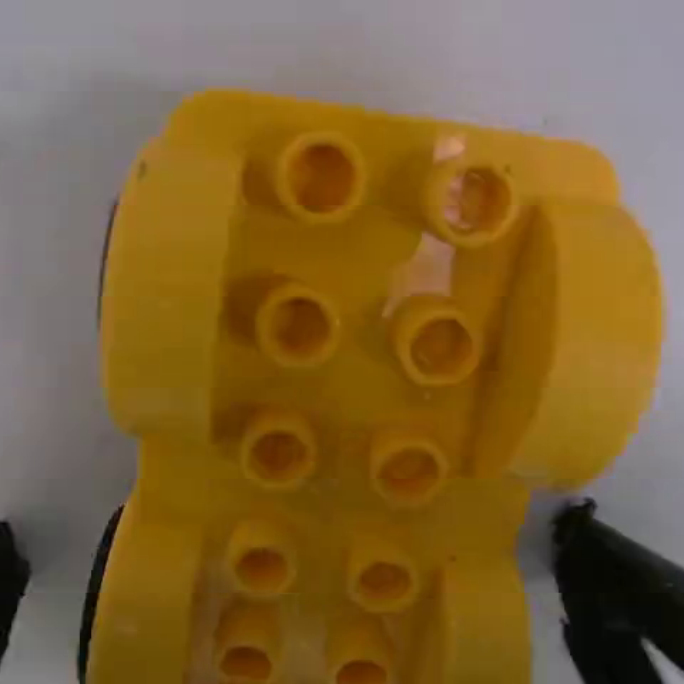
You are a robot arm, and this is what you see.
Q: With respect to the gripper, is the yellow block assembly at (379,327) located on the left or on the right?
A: right
